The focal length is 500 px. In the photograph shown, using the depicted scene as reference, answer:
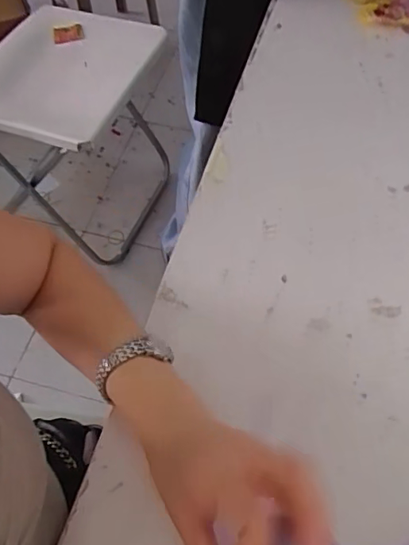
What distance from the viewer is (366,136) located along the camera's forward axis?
0.587 meters

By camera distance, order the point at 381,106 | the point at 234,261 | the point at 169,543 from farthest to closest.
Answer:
the point at 381,106
the point at 234,261
the point at 169,543

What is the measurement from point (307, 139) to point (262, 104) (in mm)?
72

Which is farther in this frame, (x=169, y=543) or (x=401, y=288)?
(x=401, y=288)

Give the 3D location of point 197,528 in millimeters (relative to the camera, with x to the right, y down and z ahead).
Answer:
(-4, 149, 272)

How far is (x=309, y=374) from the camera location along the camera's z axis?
16.64 inches

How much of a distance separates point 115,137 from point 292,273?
1.261 meters

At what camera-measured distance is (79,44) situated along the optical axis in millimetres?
1184

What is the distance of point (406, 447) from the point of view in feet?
1.262

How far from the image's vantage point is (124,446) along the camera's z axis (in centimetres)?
38.7

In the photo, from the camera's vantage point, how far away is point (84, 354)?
384 millimetres

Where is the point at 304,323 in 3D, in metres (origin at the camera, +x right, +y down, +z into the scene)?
(0.091, 0.048, 0.450)

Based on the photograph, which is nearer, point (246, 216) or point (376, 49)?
point (246, 216)

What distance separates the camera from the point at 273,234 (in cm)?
51.0

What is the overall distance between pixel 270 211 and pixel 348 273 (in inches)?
4.06

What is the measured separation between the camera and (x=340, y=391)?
0.410 metres

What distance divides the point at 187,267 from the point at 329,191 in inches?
6.89

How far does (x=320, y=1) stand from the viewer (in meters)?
0.716

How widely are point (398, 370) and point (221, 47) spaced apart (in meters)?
0.544

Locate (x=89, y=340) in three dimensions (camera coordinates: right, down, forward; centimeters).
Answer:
(-8.8, 5.4, 38.0)

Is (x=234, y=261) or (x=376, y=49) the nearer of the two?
(x=234, y=261)

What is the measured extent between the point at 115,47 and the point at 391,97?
0.716 metres

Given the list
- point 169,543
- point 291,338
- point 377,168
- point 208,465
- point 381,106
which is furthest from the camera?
point 381,106
